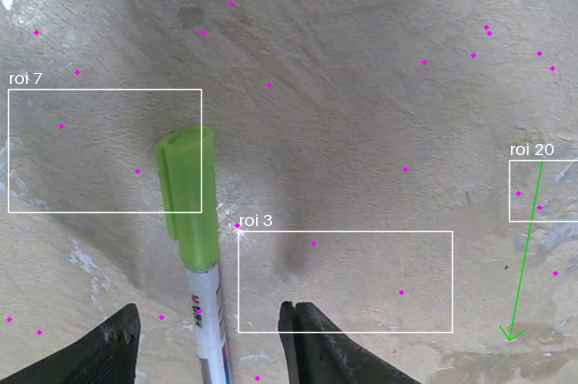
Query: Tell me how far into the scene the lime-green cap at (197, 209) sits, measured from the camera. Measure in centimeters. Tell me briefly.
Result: I'd say 13.0 cm.
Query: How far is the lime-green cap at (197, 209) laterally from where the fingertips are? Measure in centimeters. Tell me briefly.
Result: Estimate: 0.6 cm left.
